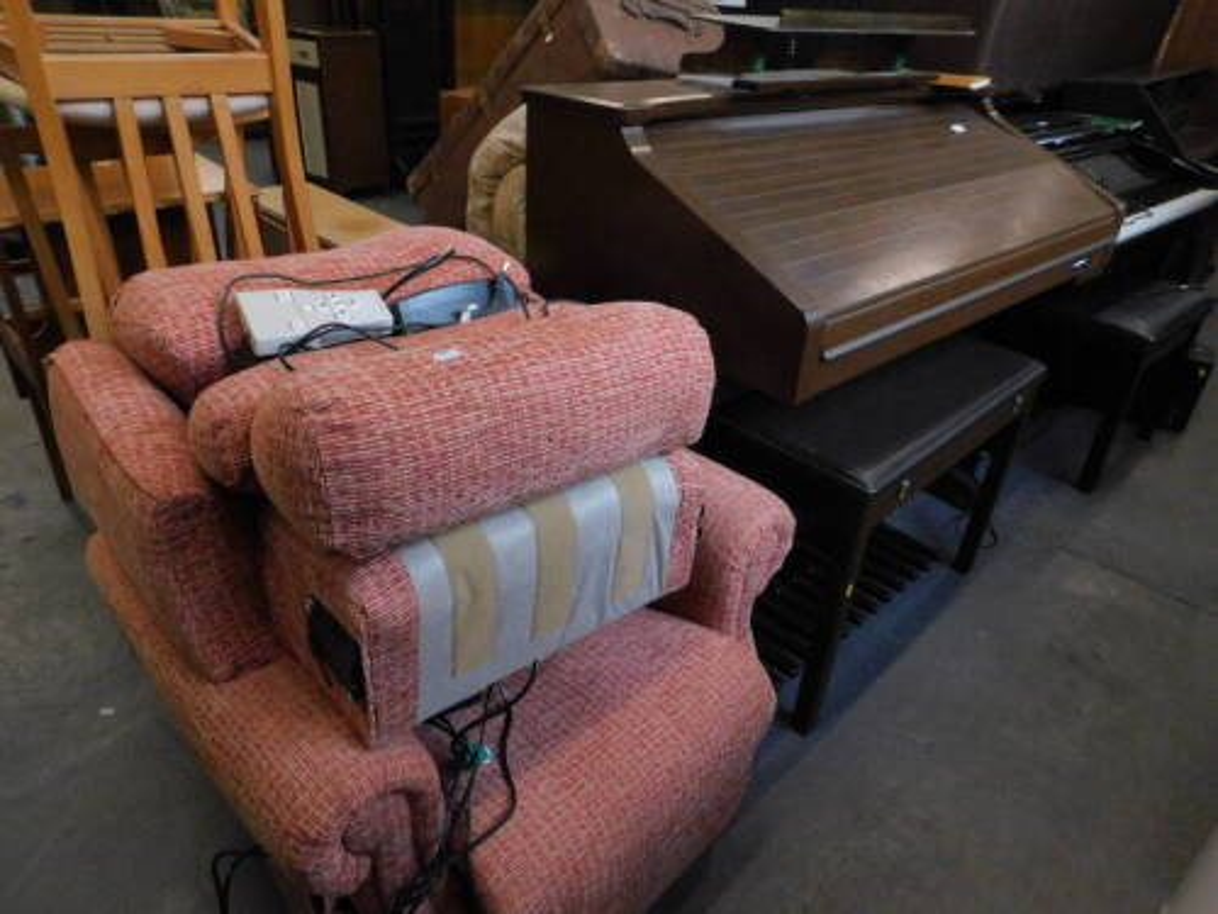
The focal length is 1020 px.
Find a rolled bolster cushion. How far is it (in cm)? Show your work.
Pixel: (478, 425)
Endpoints: (259, 478), (712, 361)
Size in the image = sqrt((712 - 259)^2 + (478 - 361)^2) = 468 px
Physical size ≈ 48.1 cm
Distance = focal length * physical size / size in the image = 1020 * 48.1 / 468 = 104.8 cm
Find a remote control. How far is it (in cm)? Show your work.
Pixel: (308, 315)
Endpoints: (242, 320), (388, 313)
Size in the image = sqrt((388 - 242)^2 + (320 - 313)^2) = 146 px
Physical size ≈ 19.2 cm
Distance = focal length * physical size / size in the image = 1020 * 19.2 / 146 = 134.1 cm
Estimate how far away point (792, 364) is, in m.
1.557
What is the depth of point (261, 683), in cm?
124.6
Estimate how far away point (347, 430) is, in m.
0.973
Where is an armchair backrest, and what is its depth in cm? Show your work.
Pixel: (481, 503)
Endpoints: (276, 625), (710, 361)
Size in the image = sqrt((710 - 276)^2 + (625 - 361)^2) = 508 px
Physical size ≈ 54.7 cm
Distance = focal length * physical size / size in the image = 1020 * 54.7 / 508 = 109.8 cm
